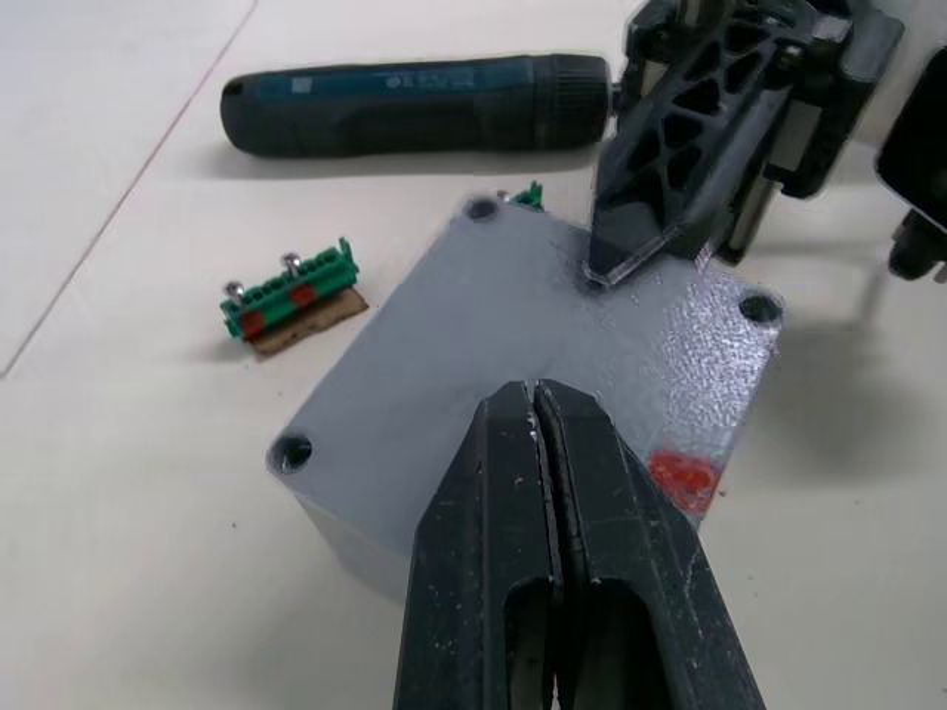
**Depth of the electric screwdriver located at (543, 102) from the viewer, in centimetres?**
I'd say 25.2 cm.

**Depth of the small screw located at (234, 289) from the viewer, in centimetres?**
I'd say 19.1 cm.

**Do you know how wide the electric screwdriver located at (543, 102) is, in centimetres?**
Looks like 3.6 cm.

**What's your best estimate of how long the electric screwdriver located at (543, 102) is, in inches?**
That's around 6.8 in.

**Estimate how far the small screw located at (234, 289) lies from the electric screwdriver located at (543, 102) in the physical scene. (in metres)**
Straight line: 0.153 m.

